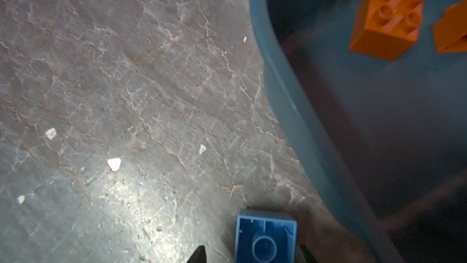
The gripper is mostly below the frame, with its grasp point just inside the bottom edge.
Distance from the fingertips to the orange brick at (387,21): fifteen centimetres.
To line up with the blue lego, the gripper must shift right.
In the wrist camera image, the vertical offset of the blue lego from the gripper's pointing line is one centimetre up.
